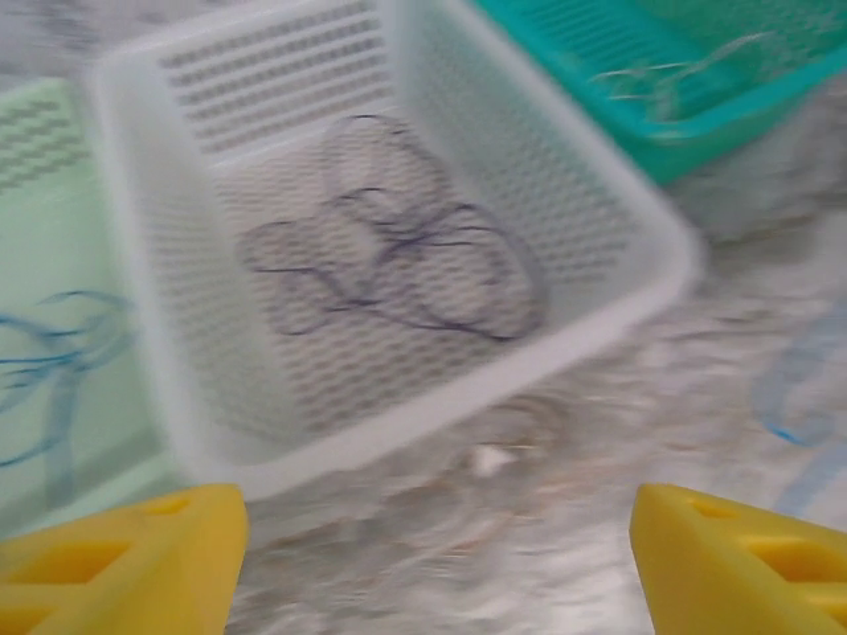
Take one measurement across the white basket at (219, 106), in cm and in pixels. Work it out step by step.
Actual size ~ 26.3 cm
Edge pixels: (135, 289), (602, 138)
Apparent size = sqrt((602 - 135)**2 + (289 - 138)**2) = 491 px
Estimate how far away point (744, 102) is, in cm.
31.1
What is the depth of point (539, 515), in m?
0.29
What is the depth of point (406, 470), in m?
0.31
